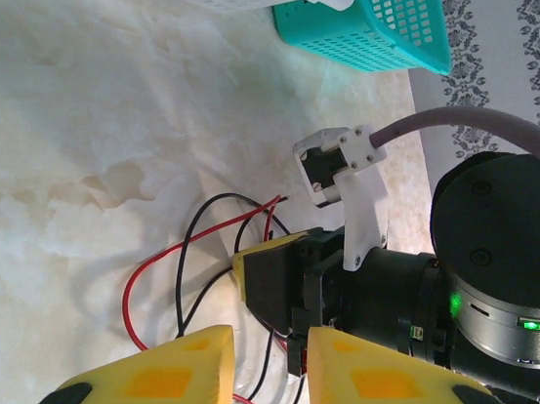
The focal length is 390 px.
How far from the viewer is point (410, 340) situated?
0.190 m

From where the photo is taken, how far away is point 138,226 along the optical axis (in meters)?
0.237

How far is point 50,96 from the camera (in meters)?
0.208

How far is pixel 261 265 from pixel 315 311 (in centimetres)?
5.2

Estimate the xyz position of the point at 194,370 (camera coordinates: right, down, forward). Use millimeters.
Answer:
(-14, 31, 69)

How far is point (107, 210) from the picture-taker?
22.3 centimetres

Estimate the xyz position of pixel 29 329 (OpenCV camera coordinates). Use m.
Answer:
(-0.117, 0.062, 0.183)

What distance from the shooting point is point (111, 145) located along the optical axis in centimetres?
23.1

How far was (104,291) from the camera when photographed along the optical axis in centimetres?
21.5

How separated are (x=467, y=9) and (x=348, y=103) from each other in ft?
1.276

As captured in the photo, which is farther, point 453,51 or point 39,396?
point 453,51

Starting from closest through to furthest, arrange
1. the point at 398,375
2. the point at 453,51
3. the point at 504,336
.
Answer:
the point at 398,375
the point at 504,336
the point at 453,51

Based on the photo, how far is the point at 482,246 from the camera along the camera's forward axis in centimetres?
12.3

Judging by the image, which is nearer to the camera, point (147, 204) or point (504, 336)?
point (504, 336)

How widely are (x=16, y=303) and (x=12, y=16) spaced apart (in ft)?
0.483

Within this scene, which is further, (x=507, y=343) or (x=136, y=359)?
(x=507, y=343)

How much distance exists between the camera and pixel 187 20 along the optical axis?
0.967ft

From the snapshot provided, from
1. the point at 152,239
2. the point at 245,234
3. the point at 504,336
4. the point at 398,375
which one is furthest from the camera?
the point at 245,234

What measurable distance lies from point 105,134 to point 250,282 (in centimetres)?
12.7

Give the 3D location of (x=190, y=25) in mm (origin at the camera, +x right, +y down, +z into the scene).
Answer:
(-61, -136, 295)

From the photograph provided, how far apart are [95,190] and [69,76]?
6.7 cm

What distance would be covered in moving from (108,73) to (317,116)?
240 mm

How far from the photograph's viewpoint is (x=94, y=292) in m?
0.210
